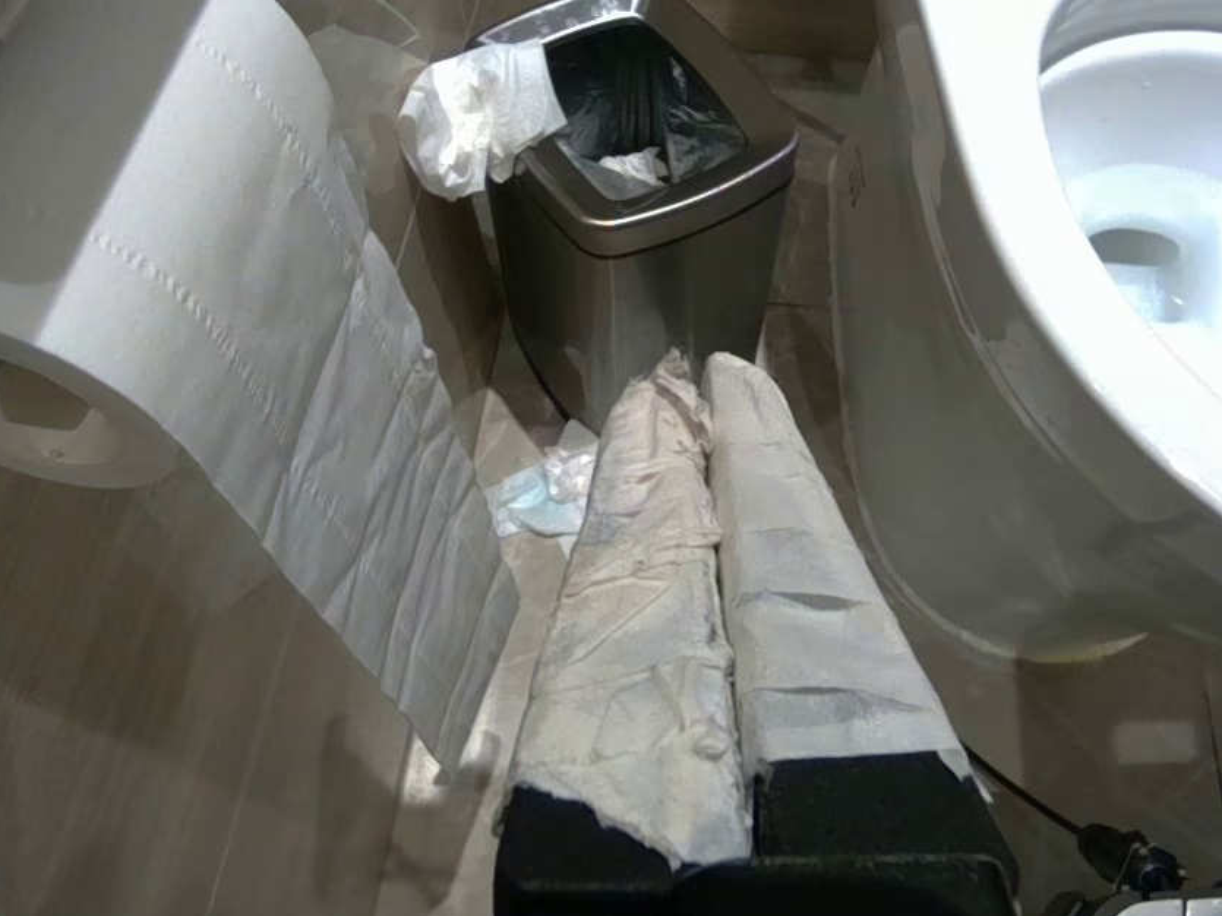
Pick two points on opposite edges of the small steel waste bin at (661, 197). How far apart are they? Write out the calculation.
Physical size ≈ 22.2 cm
Edge pixels: (493, 224), (793, 176)
Size in pixels = sqrt((793 - 493)^2 + (224 - 176)^2) = 304 px
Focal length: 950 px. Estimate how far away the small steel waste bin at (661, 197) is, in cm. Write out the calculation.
Depth = focal length * physical size / size in pixels = 950 * 22.2 / 304 = 69.4 cm
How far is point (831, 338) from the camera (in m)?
0.923
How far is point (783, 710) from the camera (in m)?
0.081
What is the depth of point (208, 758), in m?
0.419
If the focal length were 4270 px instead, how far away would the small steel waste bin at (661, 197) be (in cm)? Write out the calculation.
Depth = focal length * physical size / size in pixels = 4270 * 22.2 / 304 = 311.8 cm
